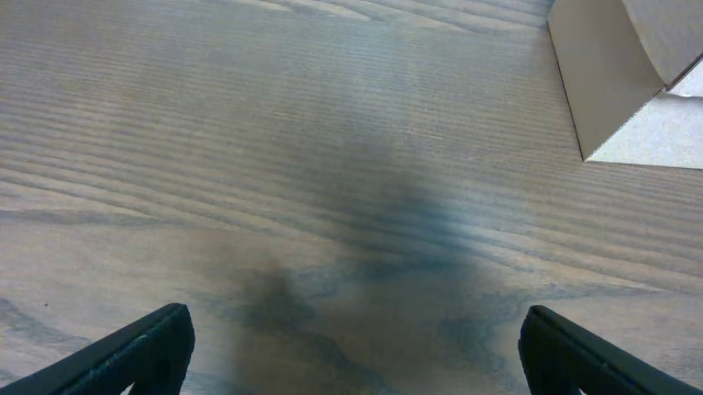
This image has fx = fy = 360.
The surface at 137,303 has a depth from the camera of 17.1cm.
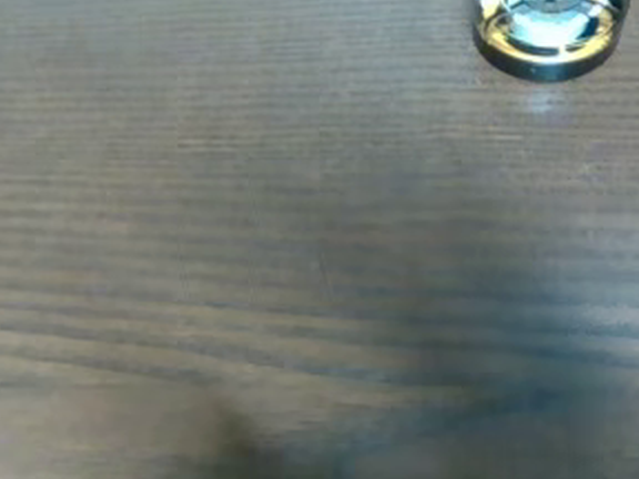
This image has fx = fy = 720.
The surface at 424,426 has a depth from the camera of 17.6cm.
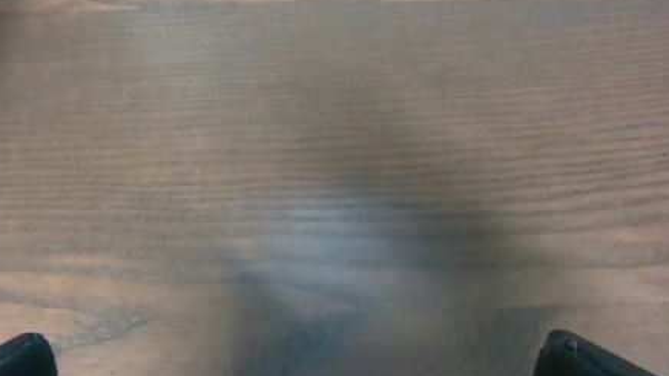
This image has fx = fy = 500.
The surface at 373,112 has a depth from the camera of 24.4cm.
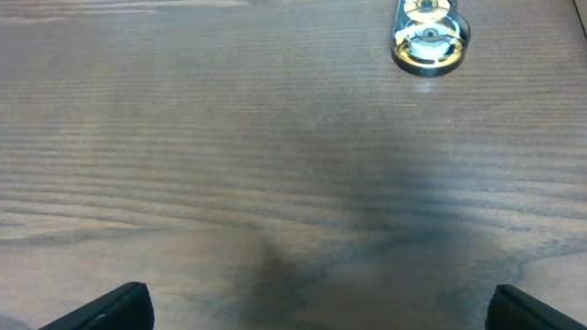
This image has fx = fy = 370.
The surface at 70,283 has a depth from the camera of 19.8cm.
